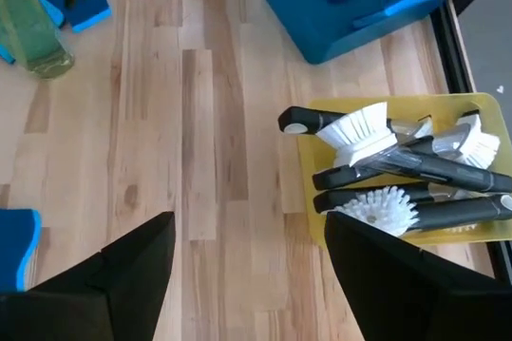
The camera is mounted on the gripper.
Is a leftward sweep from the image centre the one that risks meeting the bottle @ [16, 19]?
yes
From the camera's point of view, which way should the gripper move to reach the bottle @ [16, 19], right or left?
left
